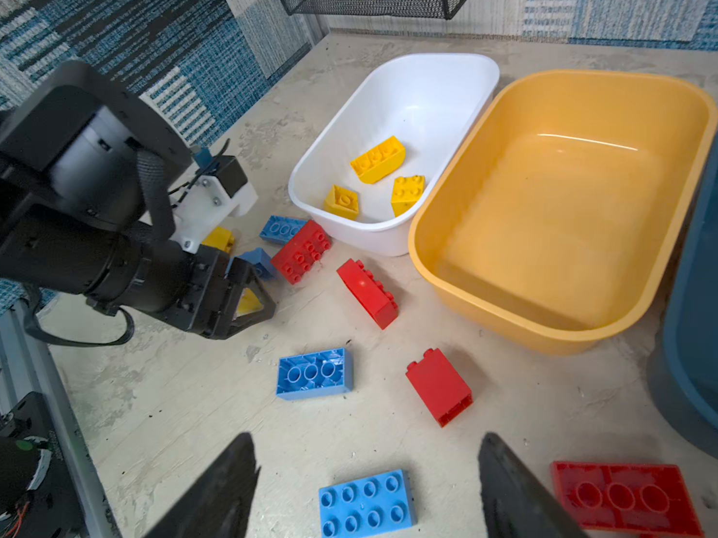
Input: wondering how long the studs-up blue brick at (365, 507) is
Use cm.
Output: 6.7
Input: In this picture, how far from the camera is the studs-up blue brick at (365, 507)? Use cm.
Output: 22.7
